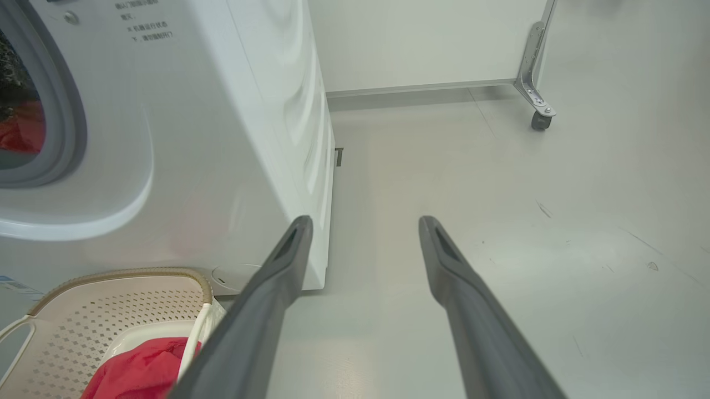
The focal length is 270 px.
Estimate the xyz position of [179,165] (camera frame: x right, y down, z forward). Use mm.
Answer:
(-172, -52, 263)

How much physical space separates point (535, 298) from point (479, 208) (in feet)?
0.718

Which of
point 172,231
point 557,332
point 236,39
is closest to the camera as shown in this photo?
point 236,39

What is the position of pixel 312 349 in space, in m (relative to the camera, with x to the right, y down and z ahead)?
(-0.069, 0.215, 0.438)

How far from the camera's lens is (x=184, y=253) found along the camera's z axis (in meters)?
0.377

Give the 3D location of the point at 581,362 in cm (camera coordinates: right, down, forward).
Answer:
(33.6, 21.4, 38.3)

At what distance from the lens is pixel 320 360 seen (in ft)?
1.401

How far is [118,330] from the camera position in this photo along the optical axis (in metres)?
0.468

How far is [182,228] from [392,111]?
77.6 cm

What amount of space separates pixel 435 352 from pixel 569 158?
0.614 m

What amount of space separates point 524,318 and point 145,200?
1.844 ft

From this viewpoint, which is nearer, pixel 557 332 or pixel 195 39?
pixel 195 39

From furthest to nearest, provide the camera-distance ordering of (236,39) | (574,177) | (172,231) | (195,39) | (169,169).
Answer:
(574,177), (172,231), (169,169), (236,39), (195,39)

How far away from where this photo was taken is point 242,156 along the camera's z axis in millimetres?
259

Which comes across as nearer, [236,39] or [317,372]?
[236,39]

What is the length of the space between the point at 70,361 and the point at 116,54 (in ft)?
1.593

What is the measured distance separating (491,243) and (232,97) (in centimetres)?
51.2

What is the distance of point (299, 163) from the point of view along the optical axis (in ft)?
1.311

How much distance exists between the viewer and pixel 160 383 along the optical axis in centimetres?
34.0

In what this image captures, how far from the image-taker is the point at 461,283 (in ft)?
0.269

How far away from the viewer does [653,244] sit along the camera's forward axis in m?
0.491

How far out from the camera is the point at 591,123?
2.470ft

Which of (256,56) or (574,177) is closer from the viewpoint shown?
(256,56)
